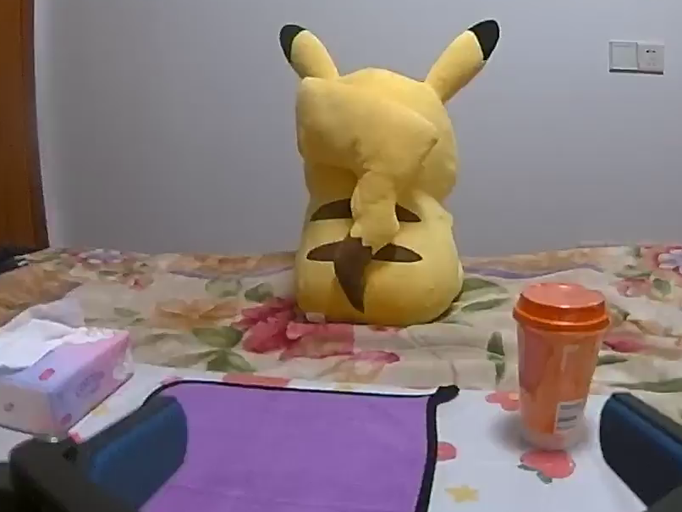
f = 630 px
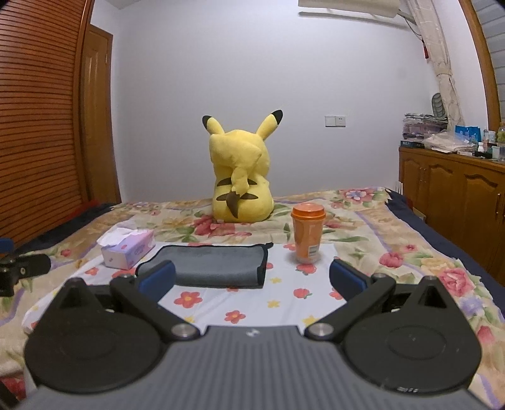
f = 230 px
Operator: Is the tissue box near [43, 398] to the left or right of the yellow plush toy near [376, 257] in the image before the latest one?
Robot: left
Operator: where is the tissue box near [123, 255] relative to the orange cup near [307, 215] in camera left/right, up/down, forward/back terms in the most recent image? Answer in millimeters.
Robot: left 450 / down 104 / forward 9
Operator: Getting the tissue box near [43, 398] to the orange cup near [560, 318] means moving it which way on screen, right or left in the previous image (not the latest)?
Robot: right
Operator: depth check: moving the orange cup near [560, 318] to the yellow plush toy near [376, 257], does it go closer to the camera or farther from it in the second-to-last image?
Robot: farther
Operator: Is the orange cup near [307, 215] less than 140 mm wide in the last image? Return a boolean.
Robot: true
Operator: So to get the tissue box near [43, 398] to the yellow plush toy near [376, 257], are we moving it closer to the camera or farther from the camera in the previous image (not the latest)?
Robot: farther
